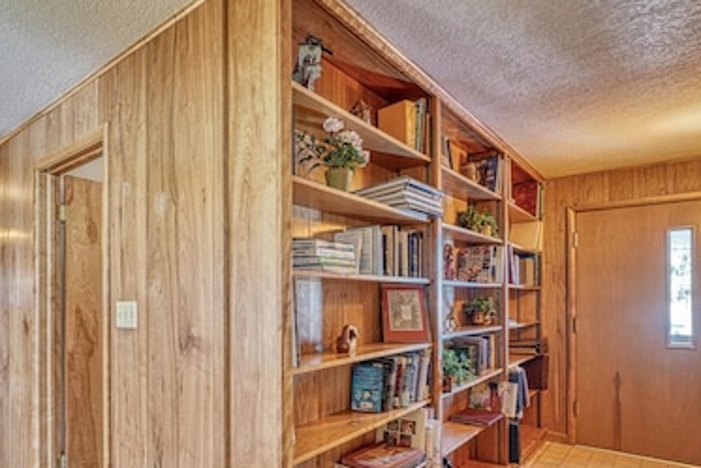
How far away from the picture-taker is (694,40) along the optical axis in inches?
86.4

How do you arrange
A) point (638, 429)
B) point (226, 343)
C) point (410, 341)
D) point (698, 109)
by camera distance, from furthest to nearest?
1. point (638, 429)
2. point (698, 109)
3. point (410, 341)
4. point (226, 343)

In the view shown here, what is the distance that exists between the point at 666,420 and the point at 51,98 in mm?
4705

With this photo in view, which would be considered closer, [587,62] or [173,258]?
[173,258]

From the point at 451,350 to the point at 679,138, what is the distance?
6.66 ft

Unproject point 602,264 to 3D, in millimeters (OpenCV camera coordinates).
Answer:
(2020, 292, 4197)

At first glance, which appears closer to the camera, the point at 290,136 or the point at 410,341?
the point at 290,136

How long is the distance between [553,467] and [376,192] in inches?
107

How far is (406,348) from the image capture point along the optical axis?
2.04 meters

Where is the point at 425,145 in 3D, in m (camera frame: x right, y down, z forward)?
(0.34, -0.41, 2.45)

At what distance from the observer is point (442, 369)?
2409 millimetres

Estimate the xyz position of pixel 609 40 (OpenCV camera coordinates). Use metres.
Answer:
(1.00, -0.74, 2.15)

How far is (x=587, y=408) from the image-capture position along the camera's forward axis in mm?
4074

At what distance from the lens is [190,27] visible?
1668 millimetres

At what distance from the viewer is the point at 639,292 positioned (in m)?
4.05

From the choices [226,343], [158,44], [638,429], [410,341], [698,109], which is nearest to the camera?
[226,343]

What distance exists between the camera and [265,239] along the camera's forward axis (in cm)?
140

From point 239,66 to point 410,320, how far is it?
137cm

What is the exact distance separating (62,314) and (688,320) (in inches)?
174

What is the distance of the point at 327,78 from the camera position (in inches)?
82.9

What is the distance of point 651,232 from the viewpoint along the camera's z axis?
407 centimetres

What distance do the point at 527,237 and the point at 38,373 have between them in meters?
3.91

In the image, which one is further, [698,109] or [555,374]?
[555,374]
